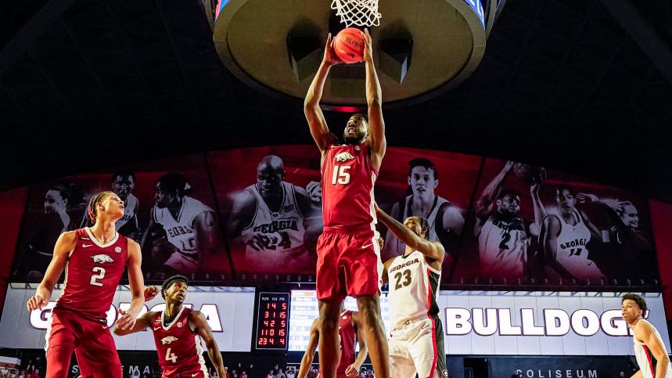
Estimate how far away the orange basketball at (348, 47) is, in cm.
432.8
